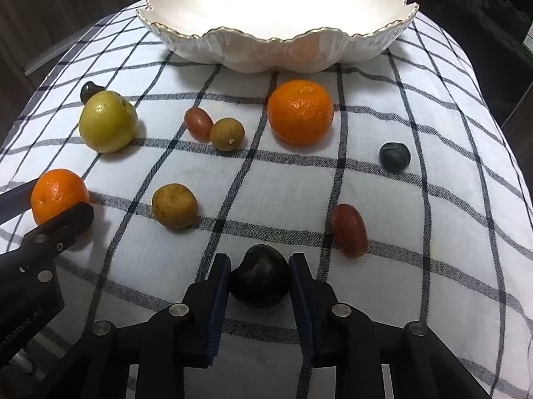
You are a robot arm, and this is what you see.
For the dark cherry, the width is 25 mm.
